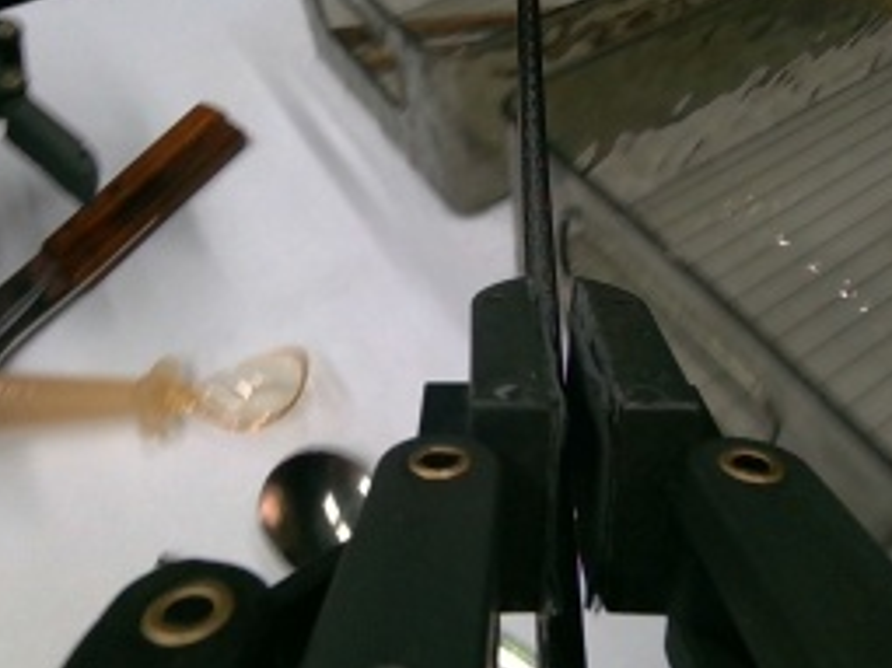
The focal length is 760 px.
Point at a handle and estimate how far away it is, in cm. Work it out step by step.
Location: (190, 152)
Endpoints: (53, 276), (225, 122)
Size in pixels = √((225 − 53)² + (276 − 122)²) = 231 px
True size ≈ 9.8 cm
Depth = focal length × true size / size in pixels = 760 × 9.8 / 231 = 32.2 cm
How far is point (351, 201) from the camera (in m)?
0.313
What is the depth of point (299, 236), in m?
0.303
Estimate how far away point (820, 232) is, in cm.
28.0
